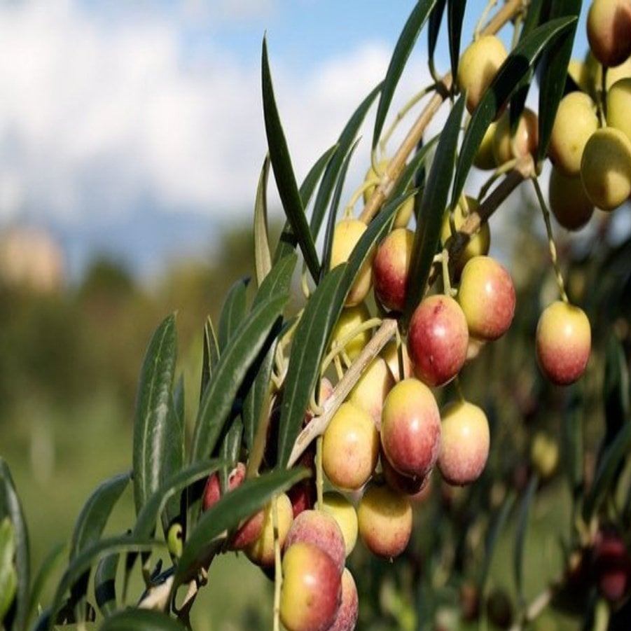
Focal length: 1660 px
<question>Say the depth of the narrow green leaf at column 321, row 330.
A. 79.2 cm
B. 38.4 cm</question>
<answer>B</answer>
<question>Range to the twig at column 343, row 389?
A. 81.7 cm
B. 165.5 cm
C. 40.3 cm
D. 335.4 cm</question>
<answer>C</answer>
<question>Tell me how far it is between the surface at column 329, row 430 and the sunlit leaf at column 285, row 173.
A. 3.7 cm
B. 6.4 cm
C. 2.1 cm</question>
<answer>B</answer>
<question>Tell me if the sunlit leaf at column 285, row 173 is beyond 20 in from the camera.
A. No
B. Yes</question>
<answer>A</answer>
